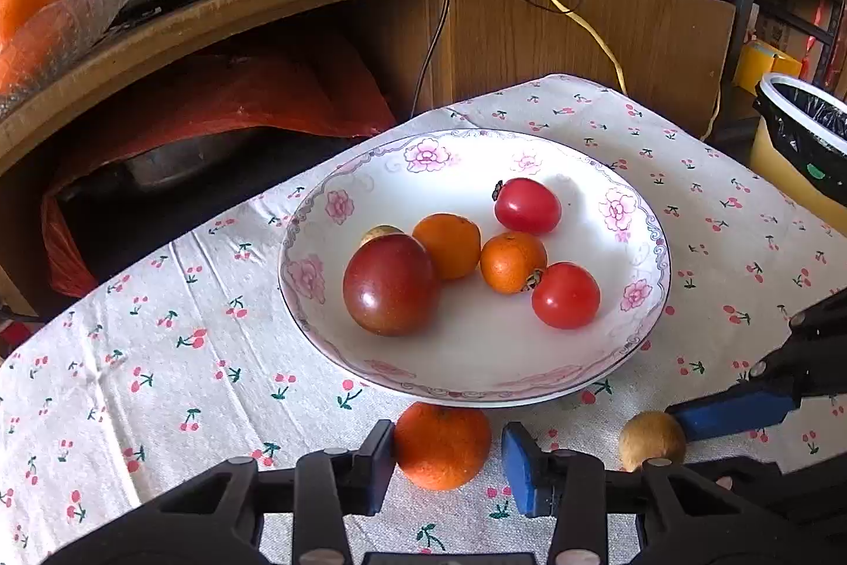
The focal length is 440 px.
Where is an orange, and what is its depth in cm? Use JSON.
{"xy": [442, 444], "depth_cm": 13.7}
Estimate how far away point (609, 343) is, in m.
0.163
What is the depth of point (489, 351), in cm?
18.1
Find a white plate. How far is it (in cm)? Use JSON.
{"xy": [650, 298], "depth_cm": 16.7}
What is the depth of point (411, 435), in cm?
14.0
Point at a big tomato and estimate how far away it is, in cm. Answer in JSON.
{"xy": [390, 291], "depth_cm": 16.1}
